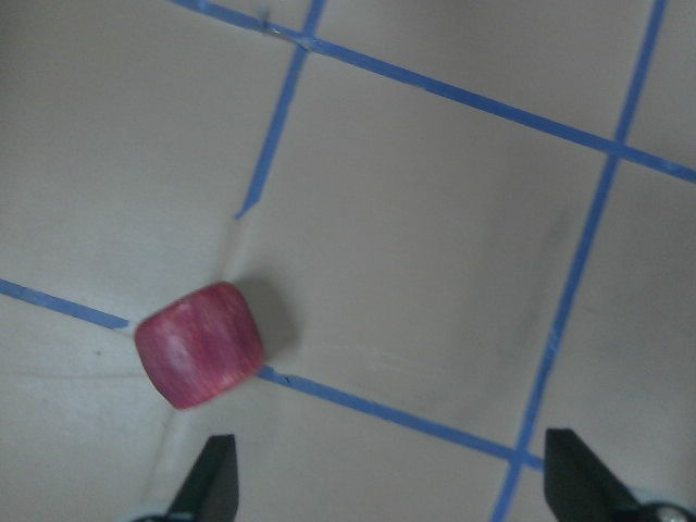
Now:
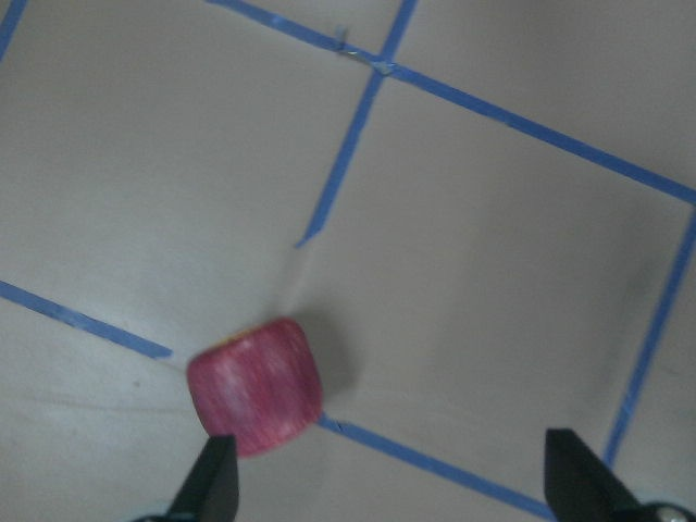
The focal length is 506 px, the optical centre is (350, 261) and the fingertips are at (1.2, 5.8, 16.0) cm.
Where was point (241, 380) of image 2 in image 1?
[180, 339]
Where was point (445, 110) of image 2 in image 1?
[367, 80]
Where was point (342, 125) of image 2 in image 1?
[271, 101]
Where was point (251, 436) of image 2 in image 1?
[193, 389]
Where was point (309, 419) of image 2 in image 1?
[246, 371]
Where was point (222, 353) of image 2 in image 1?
[161, 317]
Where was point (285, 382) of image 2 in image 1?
[221, 339]
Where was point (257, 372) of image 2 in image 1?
[193, 331]
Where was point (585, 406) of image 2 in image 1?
[514, 347]
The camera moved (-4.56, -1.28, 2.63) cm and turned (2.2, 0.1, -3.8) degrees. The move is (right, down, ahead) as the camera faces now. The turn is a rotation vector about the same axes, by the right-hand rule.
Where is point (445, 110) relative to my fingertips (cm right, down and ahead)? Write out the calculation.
In image 1: (367, 80)
Lens distortion: small
Without the rotation = (367, 80) rotated by (-2.2, -0.1, 3.8) degrees = (377, 103)
Parallax in x = 377 - 445 = -68 px
Pixels from centre = 377 - 350 = 27 px
Depth = (focal length * move right - pixels from centre * move ahead) / parallax = (506 * (-4.56) - 27 * 2.63) / (-68) = (-2307.36 - 71.01) / (-68) = -2378.37 / (-68) = 35.0 cm
Right of the camera = (x - centre x) * depth / focal length = (445 - 350) * 35.0 / 506 = 6.6 cm
Down from the camera = (y - centre y) * depth / focal length = (110 - 261) * 35.0 / 506 = -10.4 cm
Offset = (right, down, depth) - fingertips = (6.6, -10.4, 35.0) - (1.2, 5.8, 16.0) = (5.4, -16.2, 19.0) cm
Between the fingers? no
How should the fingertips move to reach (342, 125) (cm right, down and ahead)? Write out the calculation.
In image 1: (271, 101)
Lens distortion: small
Without the rotation = (271, 101) rotated by (-2.2, -0.1, 3.8) degrees = (281, 117)
Parallax in x = 281 - 342 = -61 px
Pixels from centre = 281 - 350 = -69 px
Depth = (focal length * move right - pixels from centre * move ahead) / parallax = (506 * (-4.56) - (-69) * 2.63) / (-61) = (-2307.36 - (-181.47)) / (-61) = -2125.89 / (-61) = 34.9 cm
Right of the camera = (x - centre x) * depth / focal length = (342 - 350) * 34.9 / 506 = -0.6 cm
Down from the camera = (y - centre y) * depth / focal length = (125 - 261) * 34.9 / 506 = -9.4 cm
Offset = (right, down, depth) - fingertips = (-0.6, -9.4, 34.9) - (1.2, 5.8, 16.0) = (-1.8, -15.2, 18.9) cm
Between the fingers? no
